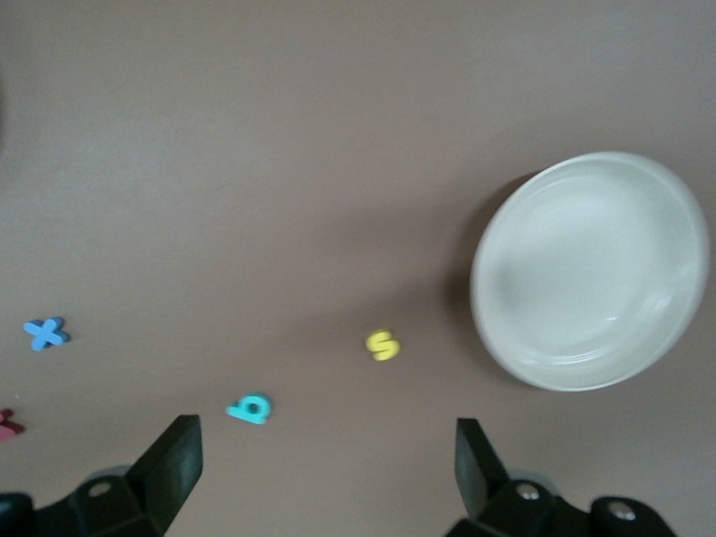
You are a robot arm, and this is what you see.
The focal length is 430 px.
The camera sees the spot at (671, 138) at a depth of 359 mm.
In camera coordinates, the spot at (317, 432) has a depth of 386 mm.
The spot at (228, 159) appears at a camera distance of 333 mm.
Looking through the camera, the spot at (435, 226) is about 357 mm away.
From the viewpoint of this photo, the spot at (365, 500) is 405 mm away.
The real-world distance between the spot at (317, 432) and the spot at (228, 159) is approximately 245 mm.
The distance from the camera to the spot at (214, 359) comes out to 365 mm.
A string stretched from the spot at (671, 138) to the spot at (214, 359) would measure 427 mm.
